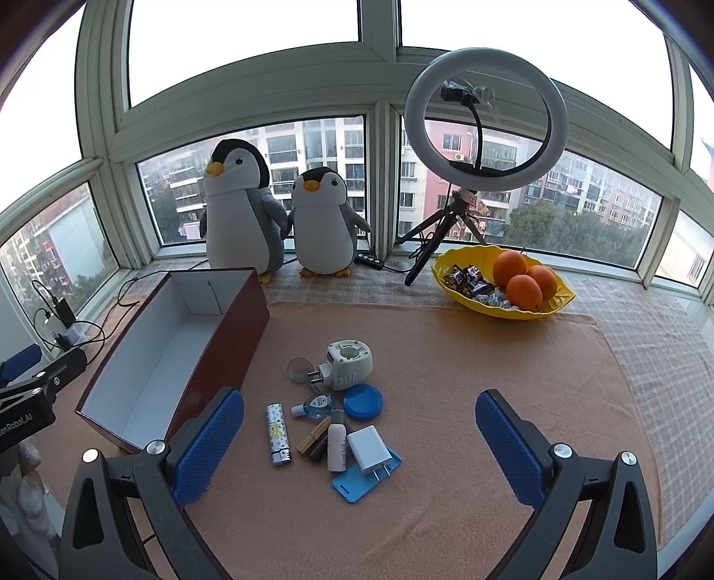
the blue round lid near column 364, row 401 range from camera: 33 centimetres
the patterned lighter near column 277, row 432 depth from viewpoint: 30 centimetres
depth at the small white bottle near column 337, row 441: 28 centimetres
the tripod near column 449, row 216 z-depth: 47 centimetres
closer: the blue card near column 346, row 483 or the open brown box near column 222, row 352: The blue card
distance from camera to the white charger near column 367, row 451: 27 centimetres
